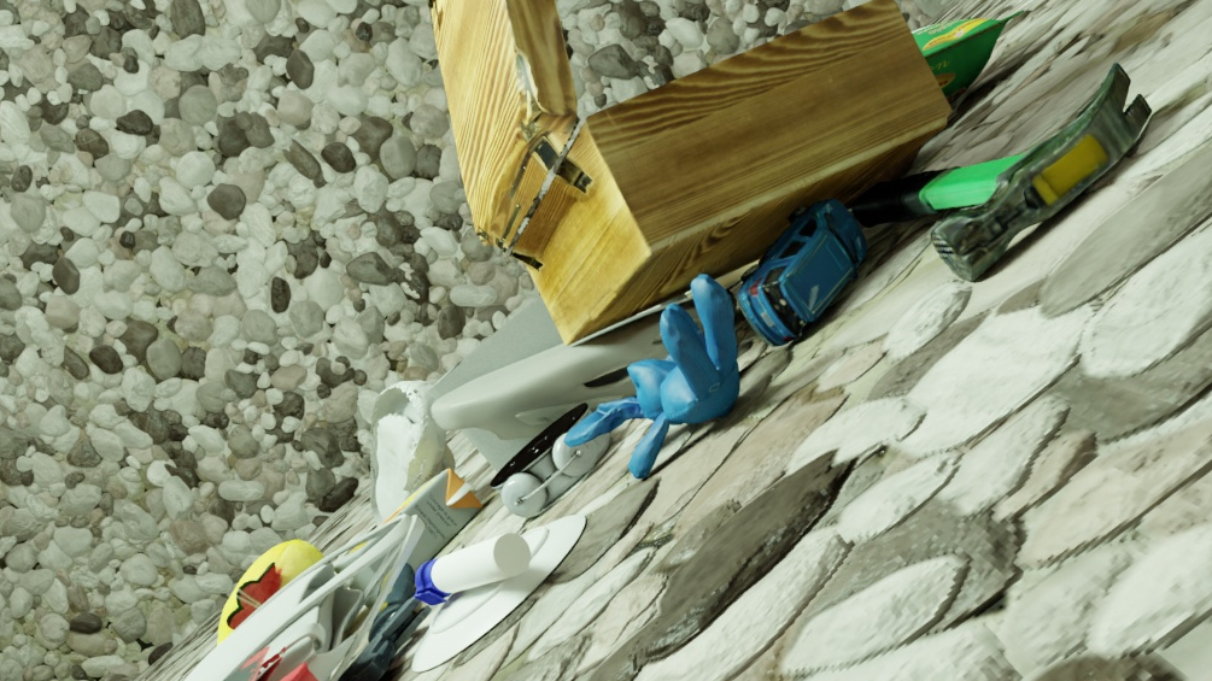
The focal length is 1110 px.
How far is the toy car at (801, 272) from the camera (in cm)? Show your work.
Opposite edges: (852, 214), (754, 330)
Physical span parallel to the image plane: about 9.5 cm
Span in the image = sqrt((852 - 754)^2 + (330 - 214)^2) = 152 px
Depth = focal length * physical span / span in the image = 1110 * 9.5 / 152 = 69.4 cm
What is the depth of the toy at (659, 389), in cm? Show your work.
Opposite edges: (708, 276), (573, 447)
Physical span parallel to the image plane: about 12.8 cm
Span in the image = sqrt((708 - 573)^2 + (447 - 276)^2) = 218 px
Depth = focal length * physical span / span in the image = 1110 * 12.8 / 218 = 65.2 cm
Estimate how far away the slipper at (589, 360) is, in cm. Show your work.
Opposite edges: (445, 429), (707, 314)
Physical span parallel to the image plane: about 23.6 cm
Span in the image = sqrt((707 - 445)^2 + (429 - 314)^2) = 286 px
Depth = focal length * physical span / span in the image = 1110 * 23.6 / 286 = 91.6 cm
